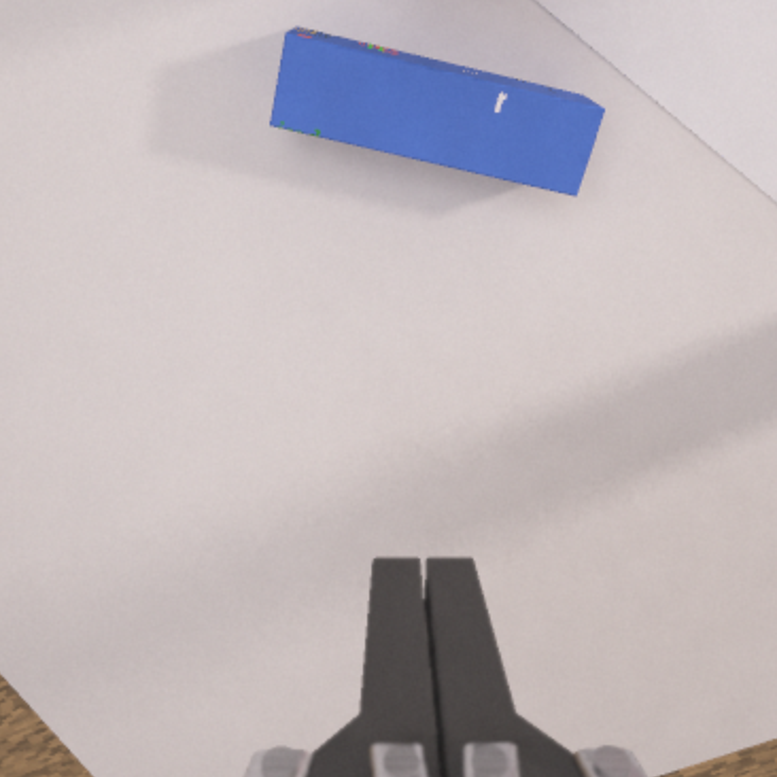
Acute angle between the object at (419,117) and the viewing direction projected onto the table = 77°
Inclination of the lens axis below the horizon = 63°
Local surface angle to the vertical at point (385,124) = 90°
